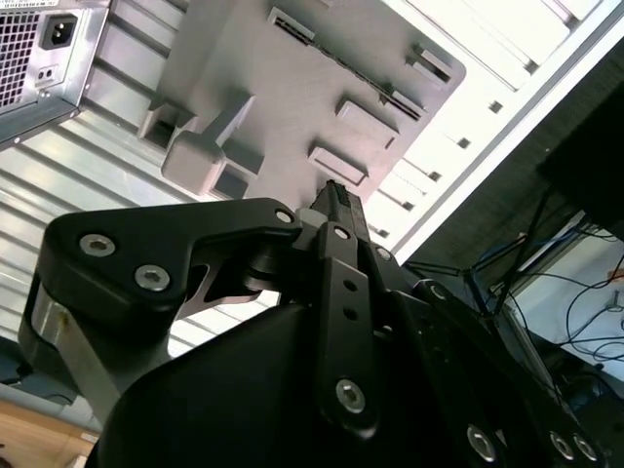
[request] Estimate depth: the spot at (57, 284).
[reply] Estimated at 7.5 centimetres.
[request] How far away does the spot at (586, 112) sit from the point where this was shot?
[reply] Roughly 110.9 centimetres from the viewpoint.
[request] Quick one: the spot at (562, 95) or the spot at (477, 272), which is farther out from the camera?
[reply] It's the spot at (477, 272).
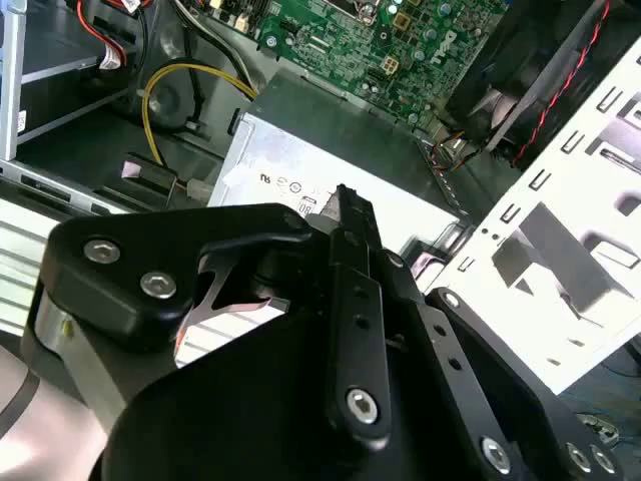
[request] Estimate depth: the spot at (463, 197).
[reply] Estimated at 25.6 centimetres.
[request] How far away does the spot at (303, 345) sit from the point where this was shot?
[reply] Roughly 8.4 centimetres from the viewpoint.
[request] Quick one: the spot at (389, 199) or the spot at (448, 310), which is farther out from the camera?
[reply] It's the spot at (389, 199).
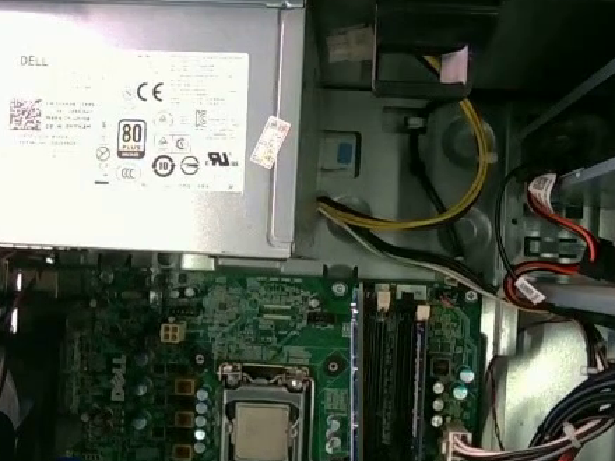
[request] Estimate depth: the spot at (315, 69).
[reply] Estimated at 21.7 centimetres.
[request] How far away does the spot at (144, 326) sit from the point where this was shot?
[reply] Roughly 31.3 centimetres from the viewpoint.
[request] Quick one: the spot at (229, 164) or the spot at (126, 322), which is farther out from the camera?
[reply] It's the spot at (126, 322).
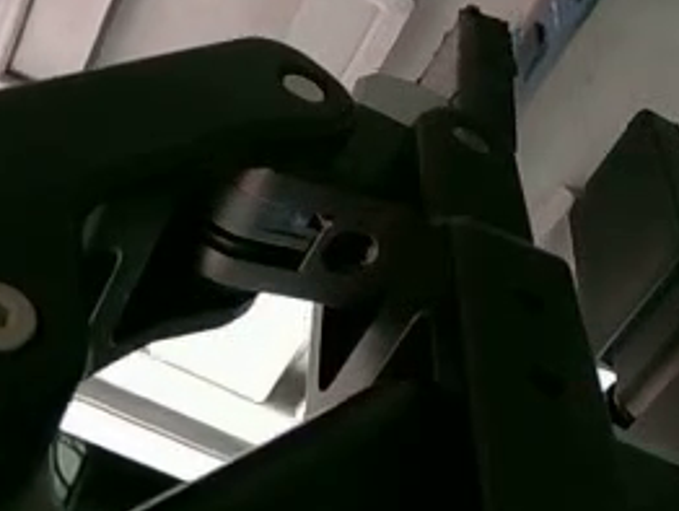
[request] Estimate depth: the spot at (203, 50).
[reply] Estimated at 11.4 centimetres.
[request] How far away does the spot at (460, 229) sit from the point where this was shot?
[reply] Roughly 9.8 centimetres from the viewpoint.
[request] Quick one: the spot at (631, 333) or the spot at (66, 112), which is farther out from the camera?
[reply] It's the spot at (631, 333).
